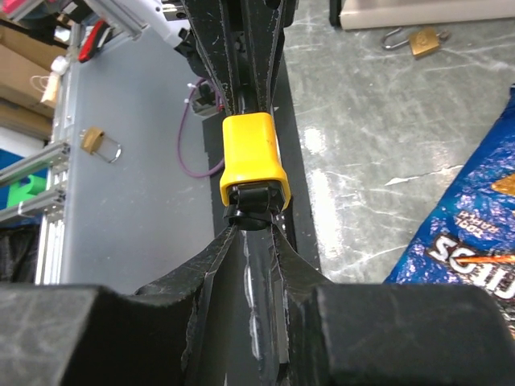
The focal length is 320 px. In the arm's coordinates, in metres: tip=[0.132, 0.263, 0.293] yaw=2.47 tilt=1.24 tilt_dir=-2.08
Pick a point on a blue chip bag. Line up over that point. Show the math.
Blue chip bag: pixel (463, 244)
Where the gripper would land: (252, 230)
Error right in the picture ≈ 0.111 m
Error up in the picture ≈ 0.023 m, ignoring height (the point only appears below the landing spot because of the viewpoint)
Picture right, in the arm's axes = (cos(yaw), sin(yaw)) = (cos(2.47), sin(2.47)) = (-0.783, 0.622)
Picture up, in the arm's axes = (-sin(yaw), cos(yaw)) = (-0.622, -0.783)
Move = error right × picture right + error up × picture up = 0.111 × (-0.783, 0.622) + 0.023 × (-0.622, -0.783) = (-0.101, 0.051) m
Goal = tip + move = (0.132, 0.263) + (-0.101, 0.051) = (0.031, 0.314) m
Distance to move = √((-0.101)² + 0.051²) = 0.113 m
Lined up before moving (within 0.02 m)? 0.113 ≥ 0.02, so no
